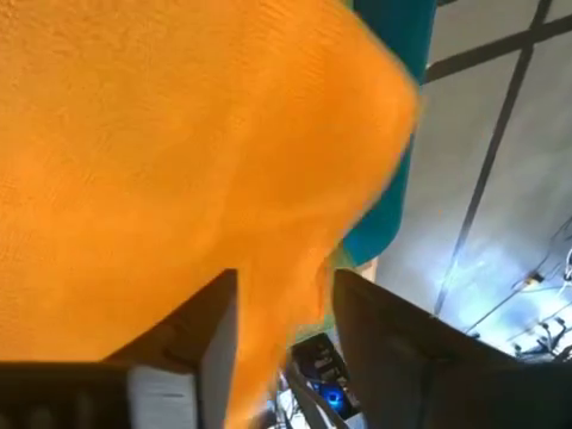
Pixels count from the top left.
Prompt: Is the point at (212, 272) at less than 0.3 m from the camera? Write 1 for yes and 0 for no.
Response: 1

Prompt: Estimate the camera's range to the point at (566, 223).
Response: approx. 2.916 m

